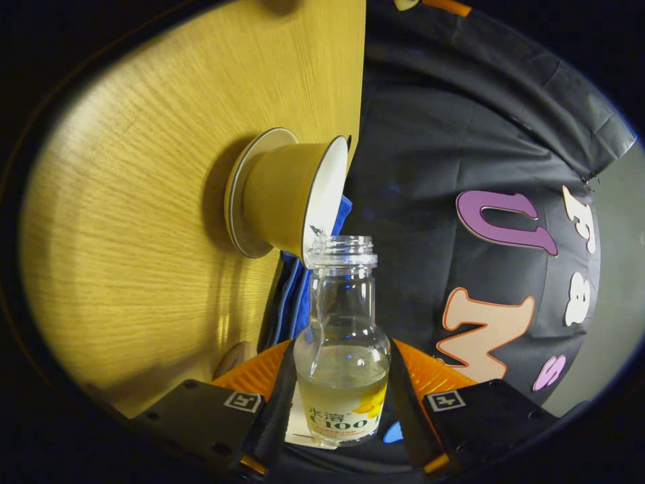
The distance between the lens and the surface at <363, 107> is 60.3 centimetres.
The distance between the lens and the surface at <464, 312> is 40.8 centimetres.
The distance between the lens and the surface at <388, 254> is 54.3 centimetres.
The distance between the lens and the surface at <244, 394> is 6.0 centimetres.
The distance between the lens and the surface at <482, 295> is 41.6 centimetres.
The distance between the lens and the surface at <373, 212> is 61.9 centimetres.
